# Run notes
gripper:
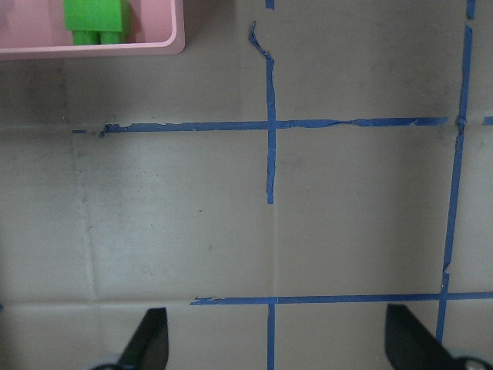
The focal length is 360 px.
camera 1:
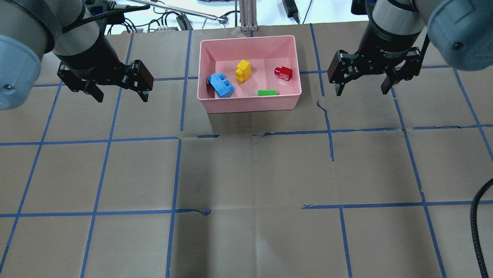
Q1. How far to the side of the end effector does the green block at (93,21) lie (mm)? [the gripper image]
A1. Left: 183 mm

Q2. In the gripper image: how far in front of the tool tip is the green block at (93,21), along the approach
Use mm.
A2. Approx. 257 mm

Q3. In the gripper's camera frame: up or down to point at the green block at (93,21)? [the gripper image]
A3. Up

